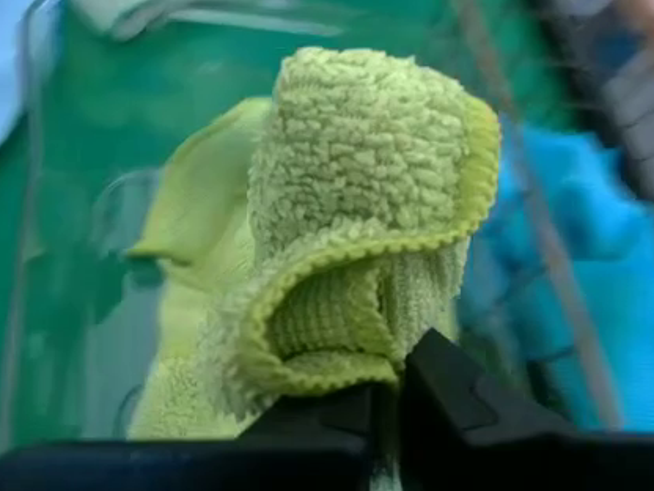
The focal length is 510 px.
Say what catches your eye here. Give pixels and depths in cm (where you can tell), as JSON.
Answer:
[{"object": "lime-green towel", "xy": [360, 326], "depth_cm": 7.9}, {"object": "clear tub", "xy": [33, 208]}]

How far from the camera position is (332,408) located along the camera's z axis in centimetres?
6.4

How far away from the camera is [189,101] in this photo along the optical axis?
31.1 centimetres

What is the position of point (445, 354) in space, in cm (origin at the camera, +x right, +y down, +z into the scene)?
(1.9, 1.7, 8.0)

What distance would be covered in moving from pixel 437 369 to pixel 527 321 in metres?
0.212

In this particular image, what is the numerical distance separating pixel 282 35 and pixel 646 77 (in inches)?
13.55

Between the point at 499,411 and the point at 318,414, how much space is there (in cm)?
2.2

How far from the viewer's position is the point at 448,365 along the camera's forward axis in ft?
0.251

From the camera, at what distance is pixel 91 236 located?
0.258 metres

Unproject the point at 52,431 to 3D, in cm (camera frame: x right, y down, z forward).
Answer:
(-11.8, 8.0, 21.4)

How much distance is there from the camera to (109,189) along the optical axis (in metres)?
0.272

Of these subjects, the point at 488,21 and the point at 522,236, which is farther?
the point at 488,21

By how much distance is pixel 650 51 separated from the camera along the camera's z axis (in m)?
0.490

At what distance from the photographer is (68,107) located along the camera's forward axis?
28.5 cm

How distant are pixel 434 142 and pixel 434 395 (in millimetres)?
44

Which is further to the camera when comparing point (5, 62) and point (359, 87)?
point (5, 62)

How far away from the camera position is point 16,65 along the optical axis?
10.12 inches

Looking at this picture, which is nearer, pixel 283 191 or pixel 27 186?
pixel 283 191
